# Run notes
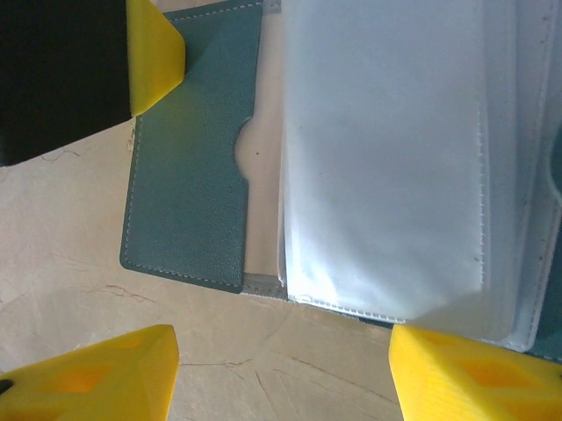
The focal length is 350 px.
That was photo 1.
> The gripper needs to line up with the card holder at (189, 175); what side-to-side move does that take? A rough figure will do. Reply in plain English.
Just about 38 millimeters to the left.
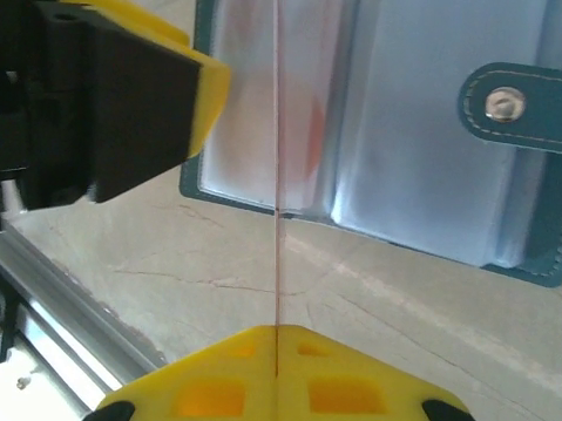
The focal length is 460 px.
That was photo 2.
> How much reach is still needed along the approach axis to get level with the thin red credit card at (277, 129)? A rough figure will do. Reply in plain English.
Around 110 millimeters to go.
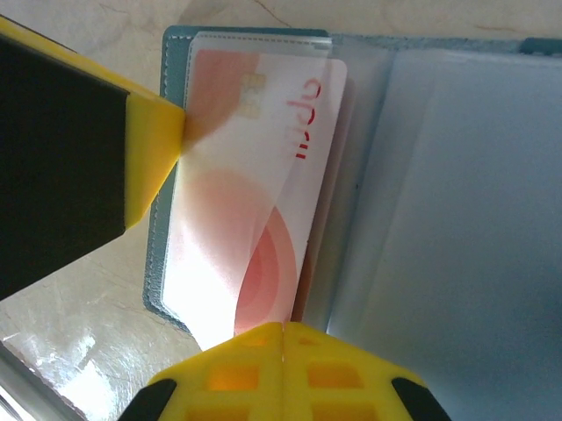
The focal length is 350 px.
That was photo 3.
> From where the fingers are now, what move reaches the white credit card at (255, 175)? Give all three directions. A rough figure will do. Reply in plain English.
Looks like 8 millimeters to the left, 40 millimeters up and 21 millimeters forward.
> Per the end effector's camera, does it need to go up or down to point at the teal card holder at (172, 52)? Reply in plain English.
Needs to go up.
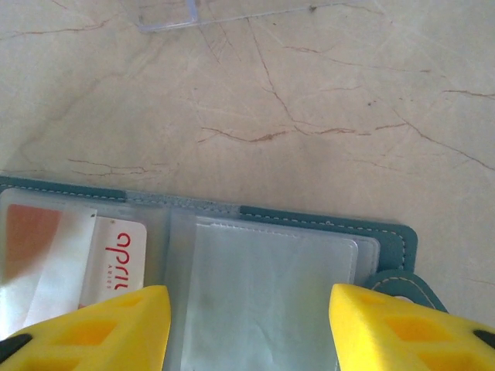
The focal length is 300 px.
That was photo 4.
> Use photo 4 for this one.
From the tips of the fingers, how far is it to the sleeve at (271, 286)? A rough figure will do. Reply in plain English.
It's 16 millimeters.
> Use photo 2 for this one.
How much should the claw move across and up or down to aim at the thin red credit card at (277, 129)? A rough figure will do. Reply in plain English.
Slide 1 millimeter to the right and 7 millimeters up.
